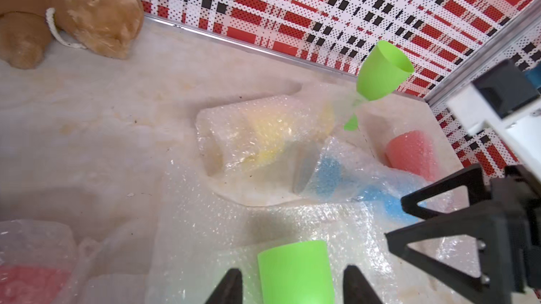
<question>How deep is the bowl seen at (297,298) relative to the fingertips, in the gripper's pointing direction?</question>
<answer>I'd say 8.6 centimeters.</answer>
